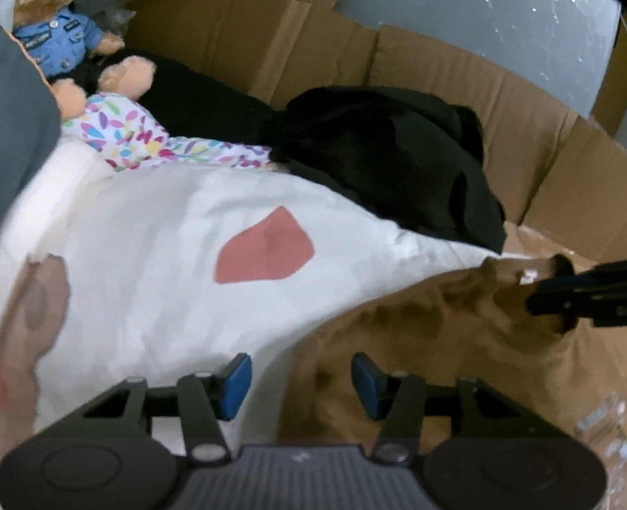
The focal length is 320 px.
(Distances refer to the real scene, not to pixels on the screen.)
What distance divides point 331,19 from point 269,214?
280 mm

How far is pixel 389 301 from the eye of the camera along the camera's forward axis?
0.211 meters

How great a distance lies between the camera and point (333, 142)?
0.312 m

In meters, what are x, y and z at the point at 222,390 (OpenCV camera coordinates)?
(-0.030, 0.044, 0.094)

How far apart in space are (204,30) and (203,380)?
41.8 centimetres

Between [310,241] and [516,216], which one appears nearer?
[310,241]

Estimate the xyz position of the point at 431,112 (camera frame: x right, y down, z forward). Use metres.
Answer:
(0.130, -0.159, 0.305)

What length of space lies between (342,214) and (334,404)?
0.515 feet

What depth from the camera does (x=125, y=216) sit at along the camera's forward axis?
7.55 inches

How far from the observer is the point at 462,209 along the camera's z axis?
12.31 inches

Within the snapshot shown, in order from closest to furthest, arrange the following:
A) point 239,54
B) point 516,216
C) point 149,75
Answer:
point 149,75
point 239,54
point 516,216

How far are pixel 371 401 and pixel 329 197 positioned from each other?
0.197 metres

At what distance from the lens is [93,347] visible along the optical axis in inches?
5.68

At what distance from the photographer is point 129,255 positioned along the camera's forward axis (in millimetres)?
175

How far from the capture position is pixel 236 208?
0.222 metres

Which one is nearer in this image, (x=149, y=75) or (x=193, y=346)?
(x=193, y=346)

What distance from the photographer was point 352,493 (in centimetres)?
4.4

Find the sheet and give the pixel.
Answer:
(143, 258)
